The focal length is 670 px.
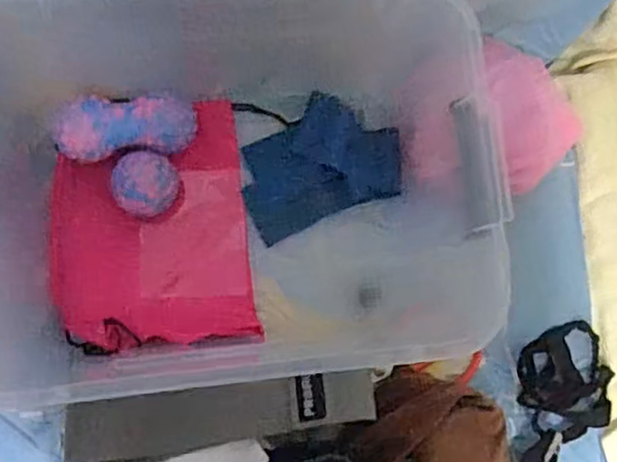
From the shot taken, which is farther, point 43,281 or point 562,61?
point 562,61

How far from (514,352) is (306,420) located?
26.5 centimetres

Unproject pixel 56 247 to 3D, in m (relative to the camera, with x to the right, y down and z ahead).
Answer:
(-0.264, 0.017, 0.708)

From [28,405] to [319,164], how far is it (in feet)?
1.34

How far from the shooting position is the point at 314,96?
2.498 ft

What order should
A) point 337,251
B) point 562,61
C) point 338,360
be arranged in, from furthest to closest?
point 562,61 → point 337,251 → point 338,360

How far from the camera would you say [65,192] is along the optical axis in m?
0.72

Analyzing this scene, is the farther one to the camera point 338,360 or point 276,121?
point 276,121

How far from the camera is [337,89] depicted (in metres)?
0.75

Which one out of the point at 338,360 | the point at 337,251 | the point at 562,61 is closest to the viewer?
the point at 338,360

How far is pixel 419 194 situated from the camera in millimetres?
722

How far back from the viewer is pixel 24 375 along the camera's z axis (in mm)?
719

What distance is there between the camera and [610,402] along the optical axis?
0.81 meters

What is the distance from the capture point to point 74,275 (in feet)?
2.27

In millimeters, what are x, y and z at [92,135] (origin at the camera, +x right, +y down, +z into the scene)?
(-218, -97, 685)

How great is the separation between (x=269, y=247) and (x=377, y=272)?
0.424ft

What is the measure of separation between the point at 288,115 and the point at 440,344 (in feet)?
1.03

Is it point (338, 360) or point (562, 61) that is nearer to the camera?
point (338, 360)

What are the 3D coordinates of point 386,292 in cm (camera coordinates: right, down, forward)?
(8.7, 6.9, 74.8)

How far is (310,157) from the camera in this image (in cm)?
77.4

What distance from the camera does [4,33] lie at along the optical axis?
0.57 meters

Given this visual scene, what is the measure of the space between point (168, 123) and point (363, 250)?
256 millimetres

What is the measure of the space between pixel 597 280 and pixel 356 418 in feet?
1.18
